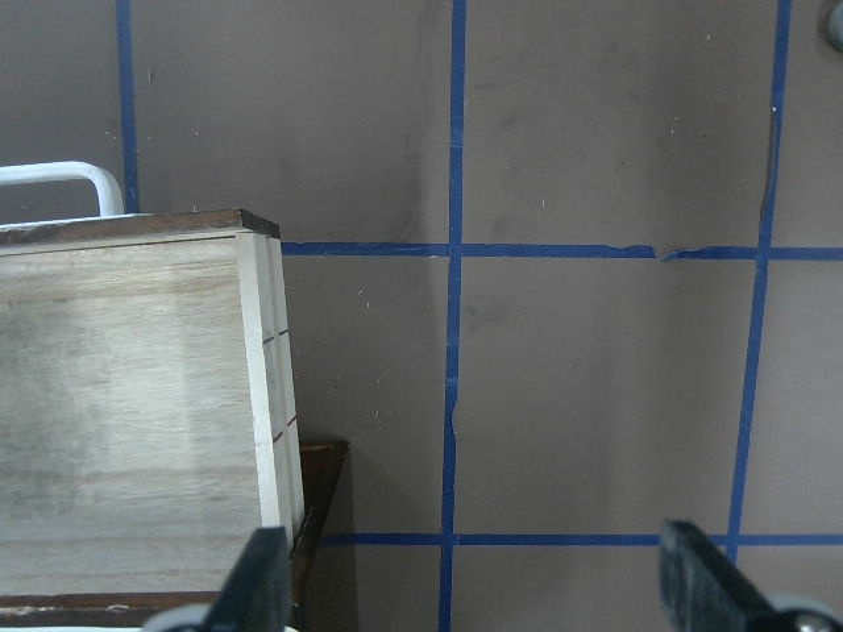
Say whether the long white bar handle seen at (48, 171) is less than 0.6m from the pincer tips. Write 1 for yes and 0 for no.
1
